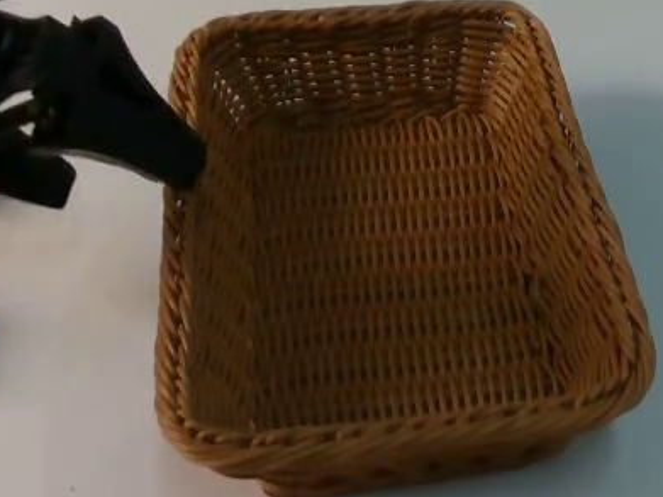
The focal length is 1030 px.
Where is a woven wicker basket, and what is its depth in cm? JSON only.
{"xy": [399, 299], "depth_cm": 50.2}
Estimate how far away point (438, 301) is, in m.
0.50
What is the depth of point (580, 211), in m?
0.46
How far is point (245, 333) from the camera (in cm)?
47.8
